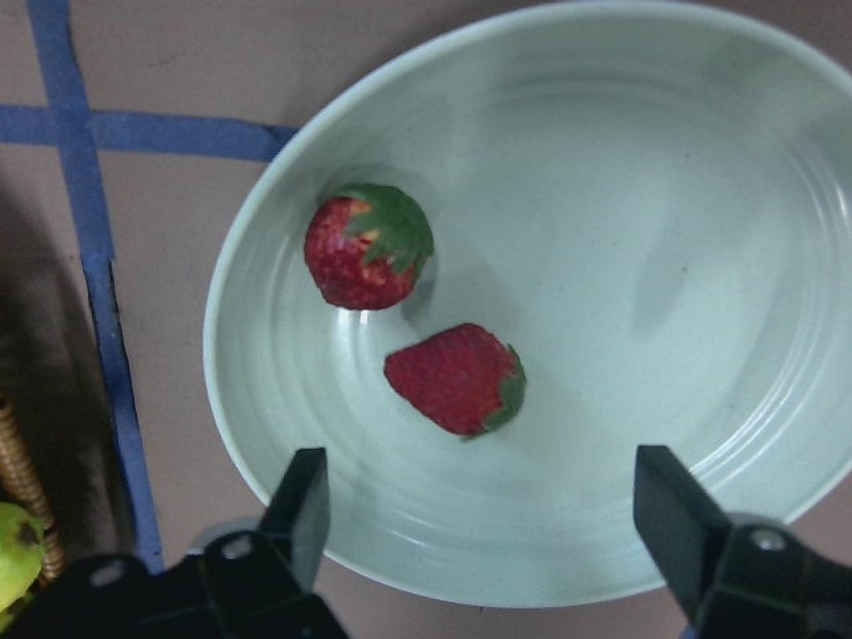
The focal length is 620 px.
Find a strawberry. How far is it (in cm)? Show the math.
Pixel: (368, 240)
Edges: (334, 304), (397, 190)
Size in pixels = √((397 - 334)² + (304 - 190)²) = 130 px
True size ≈ 3.2 cm
Distance from the camera = focal length · true size / size in pixels = 620 · 3.2 / 130 = 15.3 cm
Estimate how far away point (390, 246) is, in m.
0.15
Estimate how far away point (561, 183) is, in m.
0.16
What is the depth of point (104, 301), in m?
0.18
